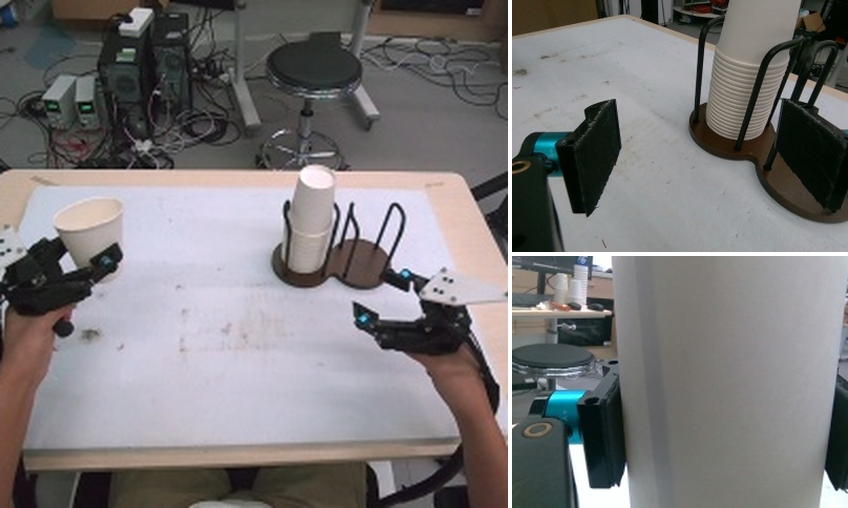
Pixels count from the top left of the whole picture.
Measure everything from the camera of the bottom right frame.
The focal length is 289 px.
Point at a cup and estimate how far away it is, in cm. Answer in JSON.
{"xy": [729, 373], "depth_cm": 6.4}
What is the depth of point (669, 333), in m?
0.064
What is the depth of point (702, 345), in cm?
6.3
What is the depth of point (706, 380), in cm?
6.4
